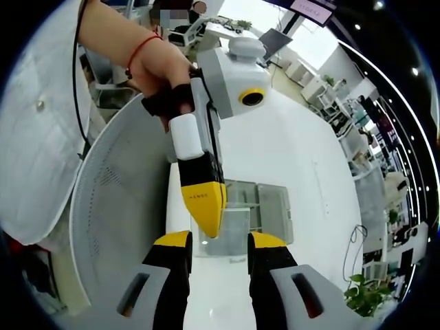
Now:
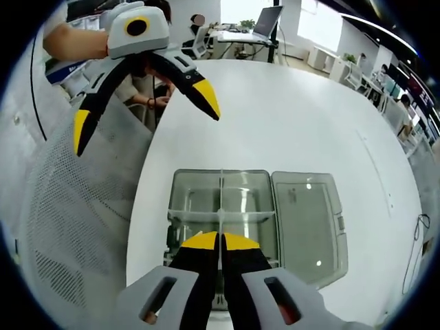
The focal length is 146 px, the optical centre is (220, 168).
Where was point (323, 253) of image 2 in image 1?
[279, 229]
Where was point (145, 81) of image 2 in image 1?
hidden
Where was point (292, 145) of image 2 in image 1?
[265, 164]
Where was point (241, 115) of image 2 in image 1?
[236, 137]
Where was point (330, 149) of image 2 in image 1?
[288, 169]
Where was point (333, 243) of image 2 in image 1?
[284, 224]
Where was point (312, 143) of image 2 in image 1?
[277, 164]
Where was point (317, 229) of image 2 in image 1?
[276, 216]
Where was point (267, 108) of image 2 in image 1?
[252, 133]
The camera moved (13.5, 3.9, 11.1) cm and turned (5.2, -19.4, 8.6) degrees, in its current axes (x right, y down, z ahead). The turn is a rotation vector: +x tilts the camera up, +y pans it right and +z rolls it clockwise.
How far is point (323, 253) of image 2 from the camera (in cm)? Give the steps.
In image 1: (279, 229)
Lens distortion: too large to triangulate
Estimated depth ≈ 13.0 cm
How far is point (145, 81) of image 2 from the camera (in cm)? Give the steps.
In image 1: hidden, so can't triangulate
Estimated depth ≈ 64.2 cm
